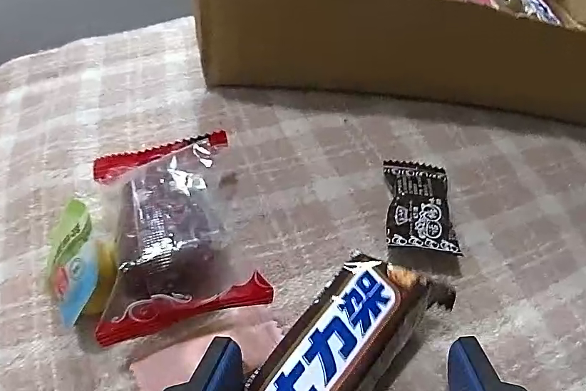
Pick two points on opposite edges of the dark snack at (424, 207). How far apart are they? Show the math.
Actual span ≈ 2.4 cm
Endpoints: (388, 209), (448, 207)
Apparent span = √((448 − 388)² + (209 − 207)²) = 60 px
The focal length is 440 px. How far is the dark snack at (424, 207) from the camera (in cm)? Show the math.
Depth = focal length × actual span ÷ apparent span = 440 × 2.4 ÷ 60 = 17.6 cm
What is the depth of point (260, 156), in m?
0.184
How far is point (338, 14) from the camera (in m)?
0.173
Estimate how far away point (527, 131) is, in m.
0.223
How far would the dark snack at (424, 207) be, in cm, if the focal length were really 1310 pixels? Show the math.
Depth = focal length × actual span ÷ apparent span = 1310 × 2.4 ÷ 60 = 52.4 cm
